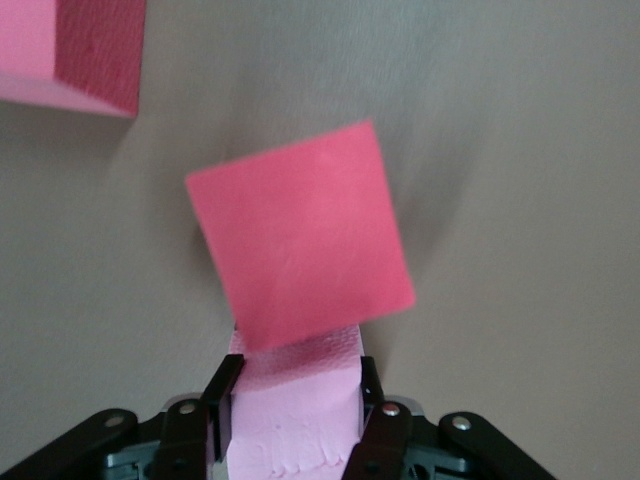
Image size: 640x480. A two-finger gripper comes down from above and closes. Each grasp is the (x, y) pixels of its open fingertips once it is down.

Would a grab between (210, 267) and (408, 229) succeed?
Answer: Yes

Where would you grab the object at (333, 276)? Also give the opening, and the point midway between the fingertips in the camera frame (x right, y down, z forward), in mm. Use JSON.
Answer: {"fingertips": [[205, 261], [405, 198]], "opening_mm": 82, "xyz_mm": [-7, -6, 152]}

